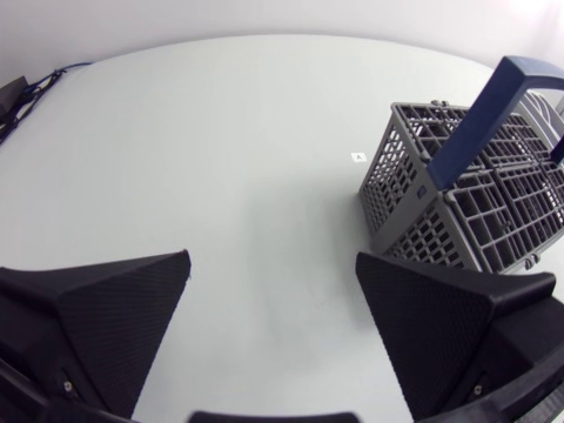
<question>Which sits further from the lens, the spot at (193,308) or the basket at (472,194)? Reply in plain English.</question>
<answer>Probably the spot at (193,308).</answer>
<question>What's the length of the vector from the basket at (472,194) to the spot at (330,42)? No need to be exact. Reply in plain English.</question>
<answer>Around 48 centimetres.</answer>
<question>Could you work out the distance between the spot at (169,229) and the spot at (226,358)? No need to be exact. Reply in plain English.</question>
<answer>Just about 13 centimetres.</answer>
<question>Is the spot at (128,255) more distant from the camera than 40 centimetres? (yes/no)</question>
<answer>No</answer>
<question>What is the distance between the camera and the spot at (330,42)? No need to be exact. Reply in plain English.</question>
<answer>Somewhere near 48 centimetres.</answer>
